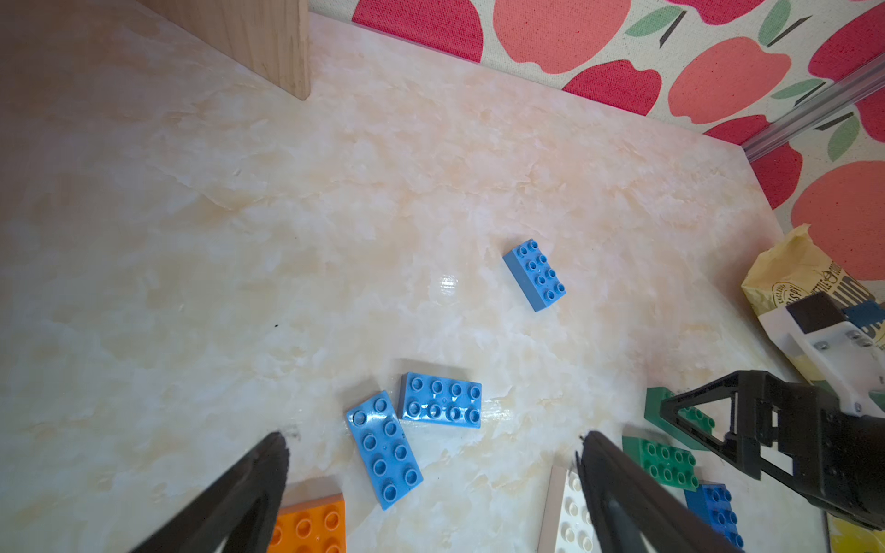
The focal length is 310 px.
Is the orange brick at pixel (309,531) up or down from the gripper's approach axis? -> Down
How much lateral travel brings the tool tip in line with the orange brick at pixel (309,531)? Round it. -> Left 3 in
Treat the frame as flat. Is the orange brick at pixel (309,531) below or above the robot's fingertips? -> Below
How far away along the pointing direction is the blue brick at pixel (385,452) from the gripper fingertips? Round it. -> 3 in
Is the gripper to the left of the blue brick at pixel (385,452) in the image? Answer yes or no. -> No
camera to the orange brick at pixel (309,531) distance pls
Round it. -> 7 in
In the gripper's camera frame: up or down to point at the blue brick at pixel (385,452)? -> Down
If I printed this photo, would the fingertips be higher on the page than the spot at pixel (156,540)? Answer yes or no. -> Yes
